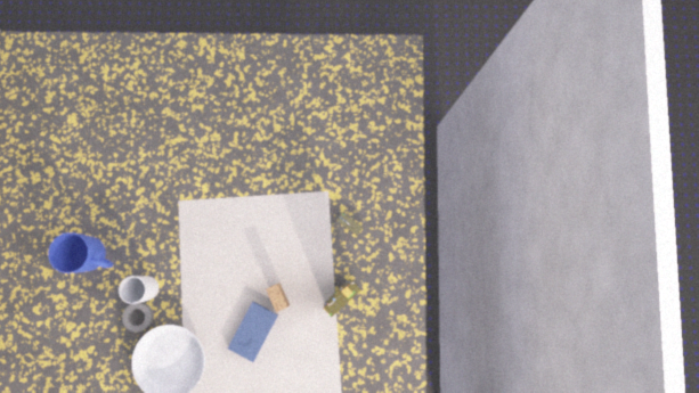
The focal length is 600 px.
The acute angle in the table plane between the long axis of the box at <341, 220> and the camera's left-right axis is 35 degrees.
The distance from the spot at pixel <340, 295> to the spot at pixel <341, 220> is 19 cm.
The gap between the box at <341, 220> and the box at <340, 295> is 8 cm.
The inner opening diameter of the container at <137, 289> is 5 cm.
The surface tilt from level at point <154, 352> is 1 degree.
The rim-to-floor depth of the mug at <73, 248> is 8 cm.
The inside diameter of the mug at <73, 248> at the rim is 7 cm.
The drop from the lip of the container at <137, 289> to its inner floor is 8 cm.
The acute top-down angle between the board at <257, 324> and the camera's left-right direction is 63 degrees.
